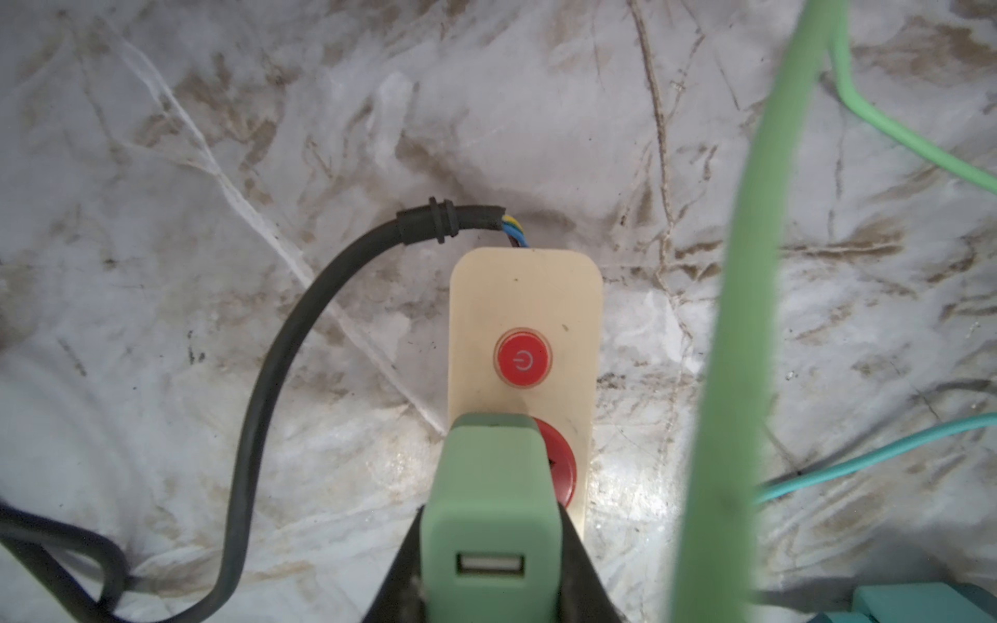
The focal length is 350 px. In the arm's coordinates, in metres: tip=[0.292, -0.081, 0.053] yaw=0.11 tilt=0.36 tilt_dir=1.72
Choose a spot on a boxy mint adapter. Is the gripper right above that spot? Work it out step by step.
Boxy mint adapter: pixel (493, 486)
Where the gripper would land: (492, 521)
Gap right in the image ~ 0.000 m
Gap up in the image ~ 0.022 m
Image right, in the arm's axes = (cos(yaw), sin(yaw)) = (cos(0.11), sin(0.11)) = (0.994, 0.110)
Image up, in the arm's axes = (-sin(yaw), cos(yaw)) = (-0.110, 0.994)
Move = gap right * image right + gap up * image up = 0.000 * (0.994, 0.110) + 0.022 * (-0.110, 0.994) = (-0.002, 0.022) m
Target = tip + move = (0.292, -0.081) + (-0.002, 0.022) = (0.290, -0.059) m
Distance to move = sqrt((-0.002)**2 + 0.022**2) = 0.022 m
Lined up (within 0.02 m)? 0.022 >= 0.02, so no
